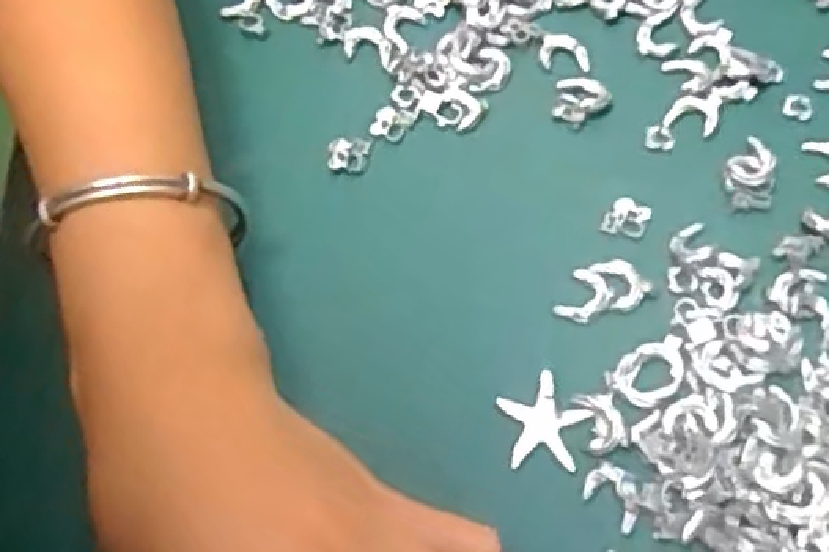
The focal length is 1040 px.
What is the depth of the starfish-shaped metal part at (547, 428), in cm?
31.7
